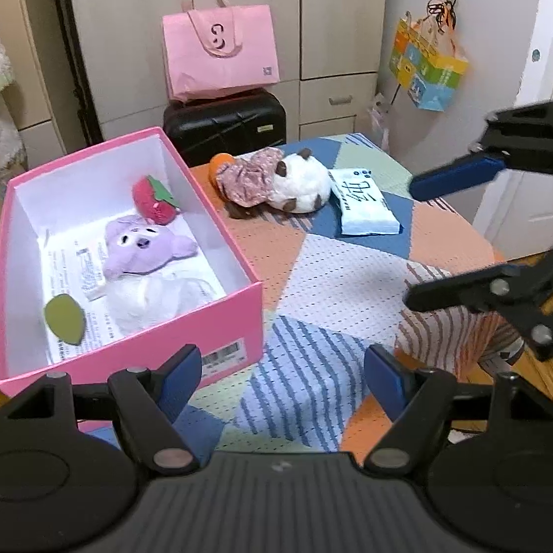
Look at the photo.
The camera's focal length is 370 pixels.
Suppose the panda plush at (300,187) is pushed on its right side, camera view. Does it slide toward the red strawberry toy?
yes
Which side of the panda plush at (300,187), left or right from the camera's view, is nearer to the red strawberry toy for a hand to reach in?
left
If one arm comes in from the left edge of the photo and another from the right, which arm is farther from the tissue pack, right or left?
left
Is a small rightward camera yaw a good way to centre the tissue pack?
yes
